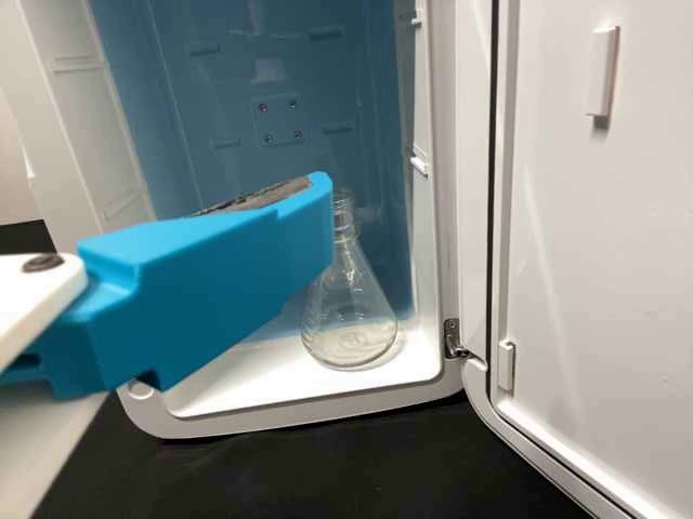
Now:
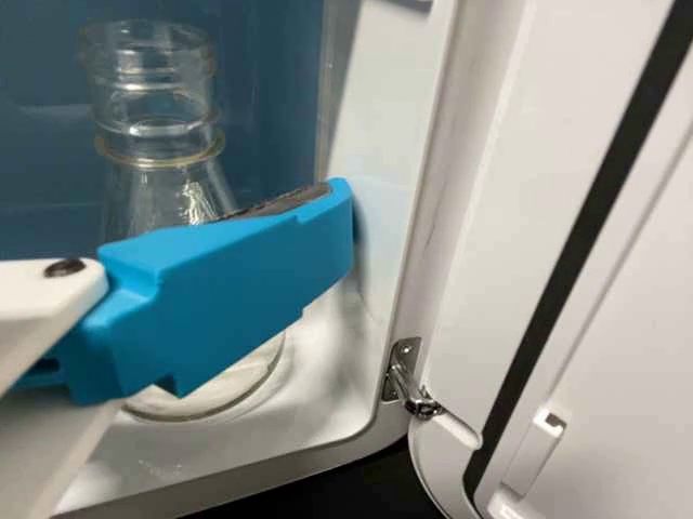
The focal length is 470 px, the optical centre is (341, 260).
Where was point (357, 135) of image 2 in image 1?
[419, 222]
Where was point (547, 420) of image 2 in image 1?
[506, 343]
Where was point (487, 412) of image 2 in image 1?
[485, 346]
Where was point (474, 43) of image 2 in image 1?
[444, 185]
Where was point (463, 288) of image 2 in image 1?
[464, 284]
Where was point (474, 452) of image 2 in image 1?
[486, 372]
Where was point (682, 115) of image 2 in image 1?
[501, 204]
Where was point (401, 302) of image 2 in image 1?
[442, 297]
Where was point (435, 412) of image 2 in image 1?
[468, 356]
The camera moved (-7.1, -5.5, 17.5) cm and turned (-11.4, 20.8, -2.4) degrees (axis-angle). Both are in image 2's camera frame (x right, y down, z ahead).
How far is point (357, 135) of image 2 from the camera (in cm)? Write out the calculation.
In image 1: (419, 222)
Lens distortion: small
With the camera's turn undone = (419, 222) rotated by (11.4, -20.8, 2.4) degrees = (249, 123)
Parallax in x = 249 - 357 = -108 px
Pixels from centre = 249 - 341 = -92 px
Depth = (focal length × move right - pixels from centre × move ahead) / parallax = (470 × (-7.1) - (-92) × 17.5) / (-108) = (-3337 - (-1610)) / (-108) = -1727 / (-108) = 16.0 cm
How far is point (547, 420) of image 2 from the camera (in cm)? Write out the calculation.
In image 1: (506, 343)
Lens distortion: small
With the camera's turn undone = (506, 343) rotated by (11.4, -20.8, 2.4) degrees = (326, 249)
Parallax in x = 326 - 547 = -221 px
Pixels from centre = 326 - 341 = -15 px
Depth = (focal length × move right - pixels from centre × move ahead) / parallax = (470 × (-7.1) - (-15) × 17.5) / (-221) = (-3337 - (-262.5)) / (-221) = -3074.5 / (-221) = 13.9 cm
